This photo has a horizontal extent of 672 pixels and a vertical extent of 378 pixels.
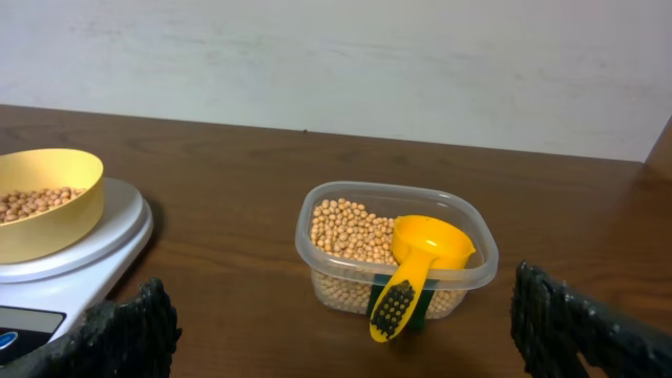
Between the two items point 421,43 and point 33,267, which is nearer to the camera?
point 33,267

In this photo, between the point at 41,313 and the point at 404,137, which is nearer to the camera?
the point at 41,313

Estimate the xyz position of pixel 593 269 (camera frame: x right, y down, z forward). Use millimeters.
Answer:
(281, 88, 363)

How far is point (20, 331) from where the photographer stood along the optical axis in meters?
0.233

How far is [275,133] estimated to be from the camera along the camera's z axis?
59.6 cm

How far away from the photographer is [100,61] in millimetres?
565

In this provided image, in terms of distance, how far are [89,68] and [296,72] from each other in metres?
0.352

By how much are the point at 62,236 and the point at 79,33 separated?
1.468 ft

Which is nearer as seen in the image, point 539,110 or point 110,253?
point 110,253

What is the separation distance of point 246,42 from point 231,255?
1.194 ft

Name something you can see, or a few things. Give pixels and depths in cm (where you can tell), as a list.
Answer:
- yellow scoop (417, 266): 23.8 cm
- clear plastic tub (336, 275)

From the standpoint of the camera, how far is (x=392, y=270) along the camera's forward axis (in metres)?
0.239

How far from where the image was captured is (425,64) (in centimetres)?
55.1

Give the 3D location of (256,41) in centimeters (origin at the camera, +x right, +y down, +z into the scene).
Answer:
(-12.1, -23.2, 54.0)

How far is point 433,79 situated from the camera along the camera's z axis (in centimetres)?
56.2

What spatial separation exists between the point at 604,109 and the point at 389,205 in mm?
505

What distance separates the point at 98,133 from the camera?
545mm

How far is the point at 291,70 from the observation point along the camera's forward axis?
0.562 m
